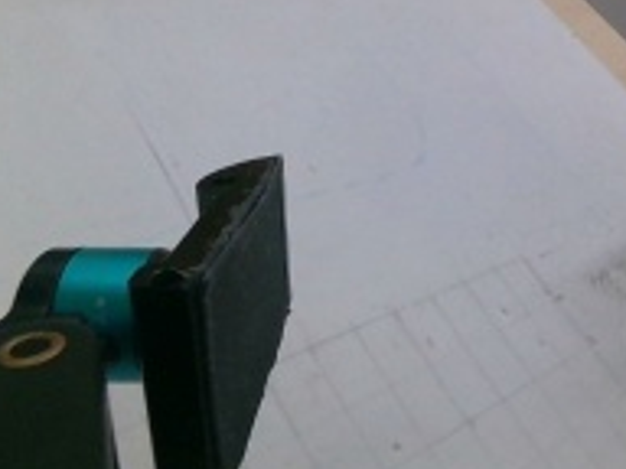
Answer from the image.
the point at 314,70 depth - 0.34m
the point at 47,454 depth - 0.06m
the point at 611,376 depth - 0.29m
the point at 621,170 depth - 0.39m
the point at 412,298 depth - 0.28m
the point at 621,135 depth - 0.41m
